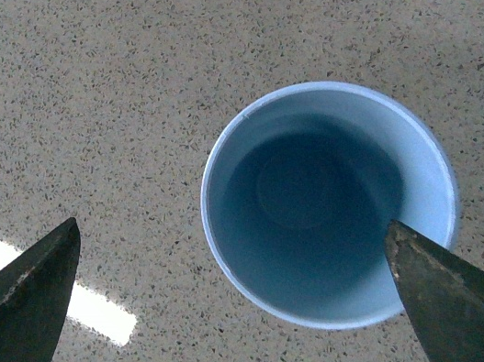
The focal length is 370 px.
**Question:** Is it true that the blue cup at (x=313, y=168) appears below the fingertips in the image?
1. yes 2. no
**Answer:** 2

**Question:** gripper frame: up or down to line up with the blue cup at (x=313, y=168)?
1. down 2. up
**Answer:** 1

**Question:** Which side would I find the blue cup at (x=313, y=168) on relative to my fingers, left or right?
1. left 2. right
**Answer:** 2

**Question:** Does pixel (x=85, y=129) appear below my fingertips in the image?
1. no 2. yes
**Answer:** 1

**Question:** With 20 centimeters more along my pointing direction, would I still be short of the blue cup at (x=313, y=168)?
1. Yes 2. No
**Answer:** 2

